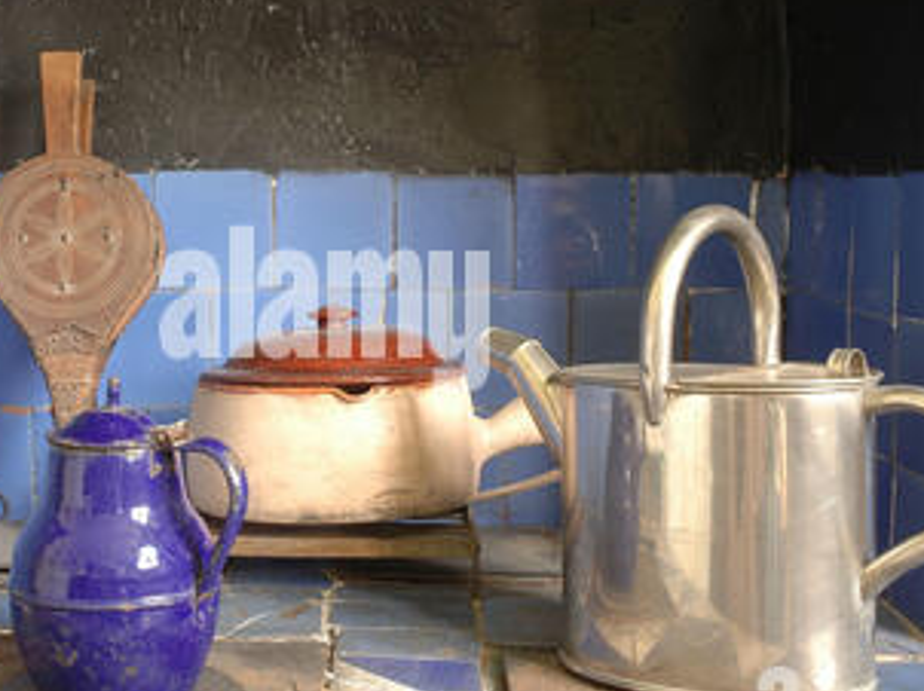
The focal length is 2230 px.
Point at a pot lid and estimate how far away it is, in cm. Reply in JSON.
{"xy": [335, 359], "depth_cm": 179.4}
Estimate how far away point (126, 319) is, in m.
1.968
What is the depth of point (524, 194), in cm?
202.7
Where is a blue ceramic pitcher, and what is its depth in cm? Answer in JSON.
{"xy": [120, 567], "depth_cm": 145.7}
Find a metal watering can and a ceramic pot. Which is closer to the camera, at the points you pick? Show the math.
Metal watering can: at (729, 499), depth ≈ 149.1 cm
Ceramic pot: at (350, 429), depth ≈ 176.7 cm
Comparison: 149.1 < 176.7
Closer to the camera: metal watering can
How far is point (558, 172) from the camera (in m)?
2.025
